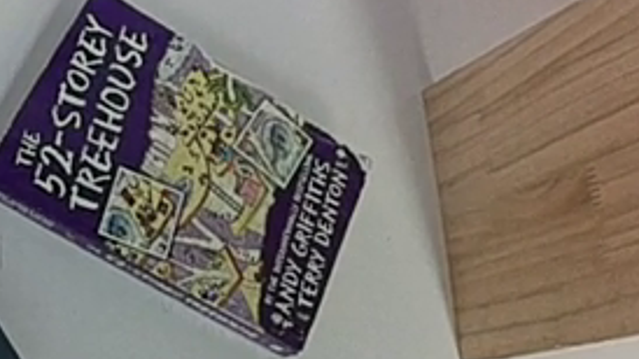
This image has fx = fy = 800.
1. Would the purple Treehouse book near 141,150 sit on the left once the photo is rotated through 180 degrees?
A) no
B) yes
A
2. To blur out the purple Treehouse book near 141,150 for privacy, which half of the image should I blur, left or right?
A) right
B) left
B
